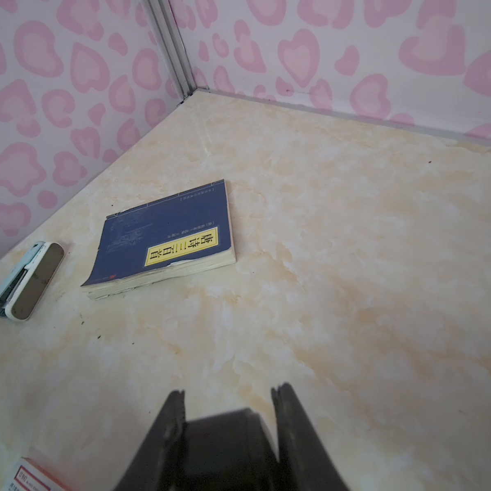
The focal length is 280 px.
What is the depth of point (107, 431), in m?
0.248
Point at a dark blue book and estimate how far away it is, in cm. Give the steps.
Location: (163, 237)
Opposite edges: (96, 255), (230, 221)
Span in the image = √((230 - 96)² + (255 - 221)²) = 138 px
Physical span ≈ 18.3 cm
Depth = focal length × physical span / span in the image = 280 × 18.3 / 138 = 37.1 cm
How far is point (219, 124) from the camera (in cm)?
48.2
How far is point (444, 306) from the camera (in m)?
0.228
